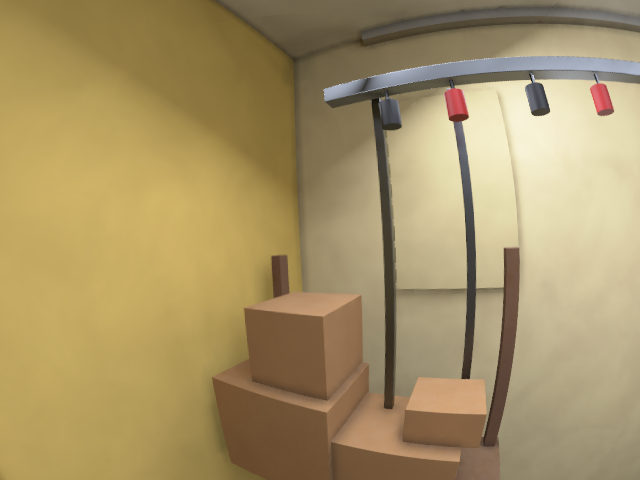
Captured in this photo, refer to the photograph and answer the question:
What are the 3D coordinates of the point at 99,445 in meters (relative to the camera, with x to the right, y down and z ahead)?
(-0.666, 0.621, 0.527)

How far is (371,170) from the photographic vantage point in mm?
1433

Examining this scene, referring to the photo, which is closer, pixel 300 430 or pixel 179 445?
pixel 300 430

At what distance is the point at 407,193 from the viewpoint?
1.329m

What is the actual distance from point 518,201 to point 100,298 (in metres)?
1.641

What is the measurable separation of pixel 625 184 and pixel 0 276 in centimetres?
230.9

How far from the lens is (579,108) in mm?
897

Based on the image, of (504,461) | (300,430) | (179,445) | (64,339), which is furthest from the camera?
(504,461)

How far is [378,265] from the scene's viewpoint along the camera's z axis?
4.687ft

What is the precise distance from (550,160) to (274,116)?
1427 millimetres

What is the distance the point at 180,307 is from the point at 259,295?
1.455ft

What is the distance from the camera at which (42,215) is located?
1.629 feet

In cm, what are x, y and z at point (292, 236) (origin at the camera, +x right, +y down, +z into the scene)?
(-15.1, -1.9, 157.2)

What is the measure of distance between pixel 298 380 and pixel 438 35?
5.740 feet

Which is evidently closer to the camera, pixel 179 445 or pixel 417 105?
pixel 179 445

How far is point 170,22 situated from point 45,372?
1.271 meters

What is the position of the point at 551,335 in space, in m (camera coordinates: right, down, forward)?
(1.107, 0.457, 1.012)

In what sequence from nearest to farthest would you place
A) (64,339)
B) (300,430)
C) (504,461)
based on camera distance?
(64,339), (300,430), (504,461)

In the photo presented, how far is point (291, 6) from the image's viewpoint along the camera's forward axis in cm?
112.1

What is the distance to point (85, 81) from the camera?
0.565 metres

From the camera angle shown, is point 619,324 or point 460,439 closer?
point 460,439

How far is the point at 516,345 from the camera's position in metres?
1.098

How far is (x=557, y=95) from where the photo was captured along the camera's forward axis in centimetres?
94.9
